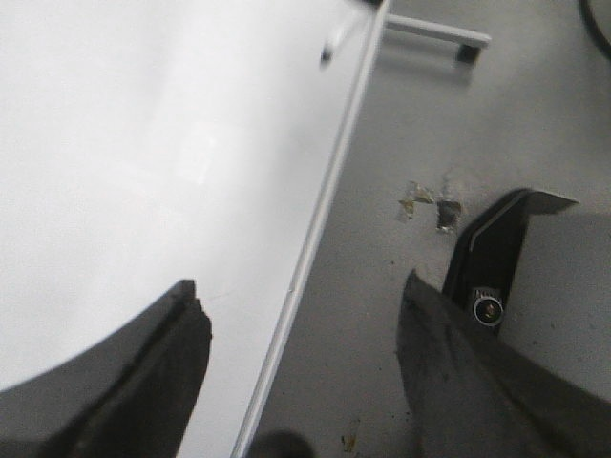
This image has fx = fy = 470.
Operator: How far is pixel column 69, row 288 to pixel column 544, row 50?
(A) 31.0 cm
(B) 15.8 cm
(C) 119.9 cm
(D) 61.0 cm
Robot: C
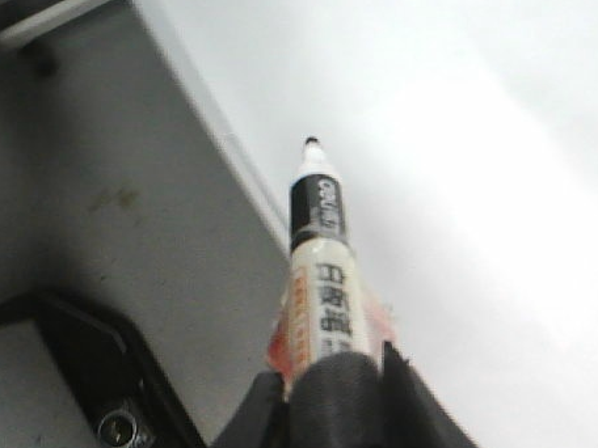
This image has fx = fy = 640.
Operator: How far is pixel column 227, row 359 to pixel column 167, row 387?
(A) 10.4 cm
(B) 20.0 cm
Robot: A
